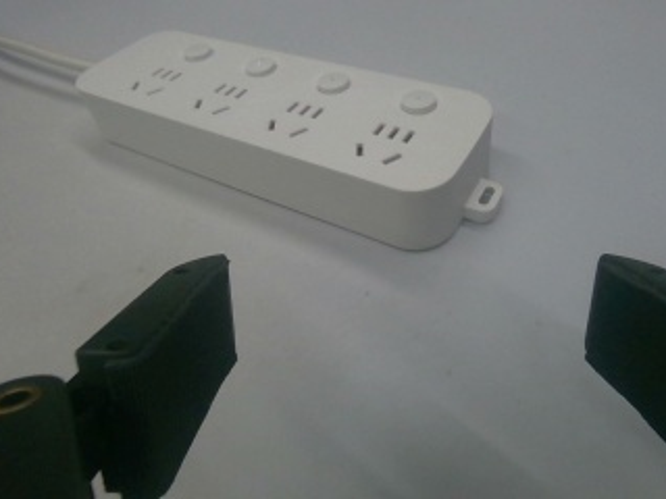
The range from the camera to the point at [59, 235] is 21 cm.
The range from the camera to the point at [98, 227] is 21 cm.
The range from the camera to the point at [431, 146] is 16 cm.
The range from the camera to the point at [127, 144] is 23 cm.
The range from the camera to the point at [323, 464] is 13 cm.
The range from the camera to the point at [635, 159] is 19 cm.
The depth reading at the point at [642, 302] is 8 cm.
